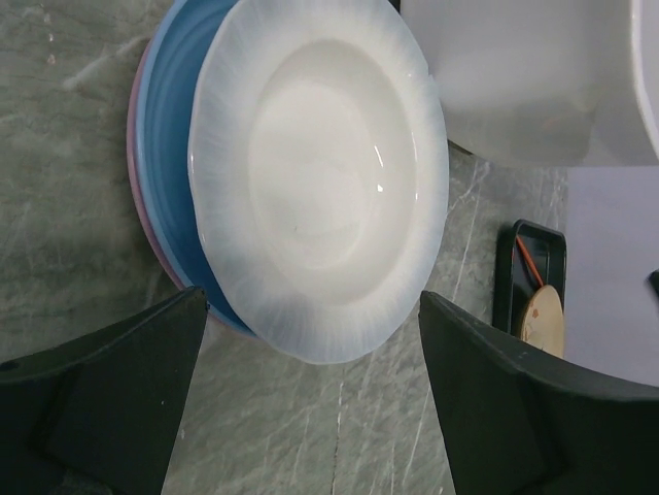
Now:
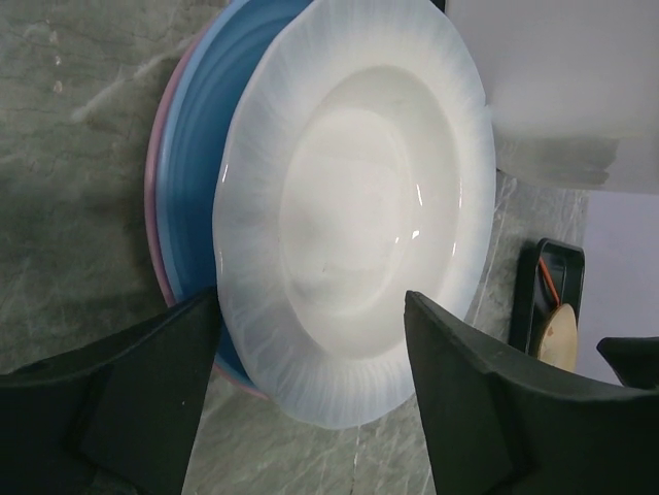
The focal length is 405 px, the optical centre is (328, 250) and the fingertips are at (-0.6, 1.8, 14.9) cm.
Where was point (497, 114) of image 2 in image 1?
[447, 88]
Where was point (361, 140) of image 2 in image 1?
[320, 111]
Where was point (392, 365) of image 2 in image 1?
[370, 309]
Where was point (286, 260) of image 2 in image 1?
[263, 223]
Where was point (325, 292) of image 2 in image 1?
[303, 249]
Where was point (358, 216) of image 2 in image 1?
[326, 180]
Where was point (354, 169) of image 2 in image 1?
[316, 137]
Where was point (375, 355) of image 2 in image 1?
[354, 301]
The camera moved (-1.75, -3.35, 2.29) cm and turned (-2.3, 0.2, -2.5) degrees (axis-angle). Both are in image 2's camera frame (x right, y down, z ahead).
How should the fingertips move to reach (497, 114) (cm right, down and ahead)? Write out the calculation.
Same point in image 1: (447, 88)
Lens distortion: small
Without the rotation = (447, 88) rotated by (2.3, -0.2, 2.5) degrees = (455, 74)
Disparity in x = 455 - 497 = -42 px
Pixels from centre = 455 - 328 = 127 px
Depth = (focal length * move right - pixels from centre * move ahead) / disparity = (405 * (-1.75) - 127 * 2.29) / (-42) = (-708.75 - 290.83) / (-42) = -999.58 / (-42) = 23.8 cm
Right of the camera ~ 10.1 cm
Down from the camera ~ -8.0 cm
From the fingertips = (right, down, depth) - fingertips = (10.1, -8.0, 23.8) - (-0.6, 1.8, 14.9) = (10.7, -9.8, 8.9) cm
Would the fingertips close on that exact spot? no
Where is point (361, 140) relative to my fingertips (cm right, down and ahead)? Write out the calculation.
Same point in image 1: (320, 111)
Lens distortion: small
Without the rotation = (320, 111) rotated by (2.3, -0.2, 2.5) degrees = (325, 92)
Disparity in y = 92 - 140 = -48 px
Pixels from centre = 92 - 250 = -158 px
Depth = (focal length * move down - pixels from centre * move ahead) / disparity = (405 * (-3.35) - (-158) * 2.29) / (-48) = (-1356.75 - (-361.82)) / (-48) = -994.93 / (-48) = 20.7 cm
Right of the camera = (x - centre x) * depth / focal length = (361 - 328) * 20.7 / 405 = 1.7 cm
Down from the camera = (y - centre y) * depth / focal length = (140 - 250) * 20.7 / 405 = -5.6 cm
From the fingertips = (right, down, depth) - fingertips = (1.7, -5.6, 20.7) - (-0.6, 1.8, 14.9) = (2.3, -7.4, 5.8) cm
Would the fingertips close on that exact spot? no
